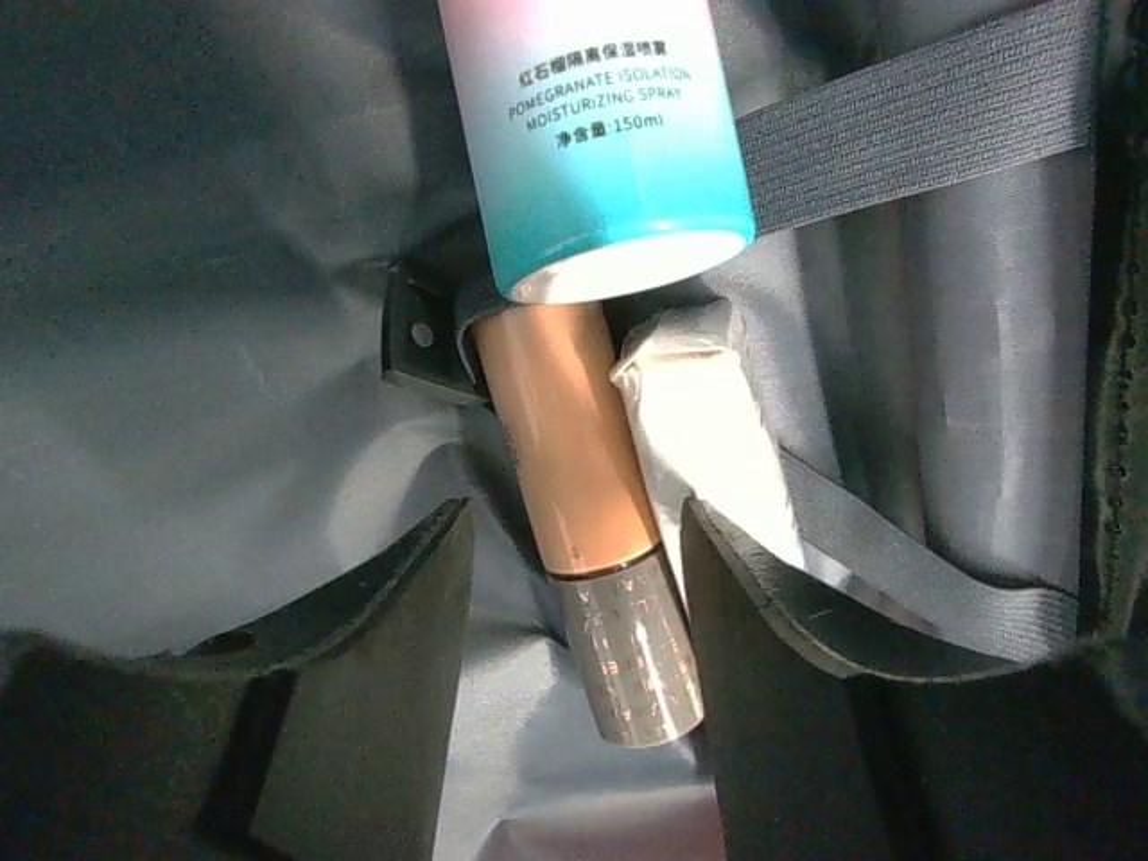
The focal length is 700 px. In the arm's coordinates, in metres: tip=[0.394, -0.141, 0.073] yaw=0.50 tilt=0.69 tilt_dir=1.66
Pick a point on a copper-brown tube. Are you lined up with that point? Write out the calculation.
Copper-brown tube: pixel (574, 469)
Going straight down, the gripper lands at: (561, 496)
Error right in the image: about 0.004 m
Error up in the image: about 0.006 m
Image right, in the arm's axes = (cos(yaw), sin(yaw)) = (cos(0.50), sin(0.50)) = (0.878, 0.479)
Image up, in the arm's axes = (-sin(yaw), cos(yaw)) = (-0.479, 0.878)
Move = error right * image right + error up * image up = 0.004 * (0.878, 0.479) + 0.006 * (-0.479, 0.878) = (0.001, 0.007) m
Goal = tip + move = (0.394, -0.141) + (0.001, 0.007) = (0.395, -0.134) m
Length of the move = sqrt(0.001^2 + 0.007^2) = 0.007 m
Lined up (within 0.02 m)? 0.007 < 0.02, so yes
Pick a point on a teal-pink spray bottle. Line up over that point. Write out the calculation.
Teal-pink spray bottle: pixel (603, 137)
Going straight down, the gripper lands at: (561, 496)
Error right in the image: about -0.005 m, ignoring height (the point only appears right of the landing spot because of the viewpoint)
Error up in the image: about 0.070 m
Image right, in the arm's axes = (cos(yaw), sin(yaw)) = (cos(0.50), sin(0.50)) = (0.878, 0.479)
Image up, in the arm's axes = (-sin(yaw), cos(yaw)) = (-0.479, 0.878)
Move = error right * image right + error up * image up = -0.005 * (0.878, 0.479) + 0.070 * (-0.479, 0.878) = (-0.038, 0.059) m
Goal = tip + move = (0.394, -0.141) + (-0.038, 0.059) = (0.356, -0.082) m
Length of the move = sqrt((-0.038)^2 + 0.059^2) = 0.070 m
Lined up before the move (within 0.02 m)? 0.070 >= 0.02, so no
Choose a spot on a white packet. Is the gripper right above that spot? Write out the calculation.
White packet: pixel (711, 424)
Going straight down, the gripper lands at: (561, 496)
Error right in the image: about 0.029 m
Error up in the image: about 0.018 m
Image right, in the arm's axes = (cos(yaw), sin(yaw)) = (cos(0.50), sin(0.50)) = (0.878, 0.479)
Image up, in the arm's axes = (-sin(yaw), cos(yaw)) = (-0.479, 0.878)
Move = error right * image right + error up * image up = 0.029 * (0.878, 0.479) + 0.018 * (-0.479, 0.878) = (0.017, 0.030) m
Goal = tip + move = (0.394, -0.141) + (0.017, 0.030) = (0.411, -0.111) m
Length of the move = sqrt(0.017^2 + 0.030^2) = 0.034 m
Lined up (within 0.02 m)? 0.034 >= 0.02, so no
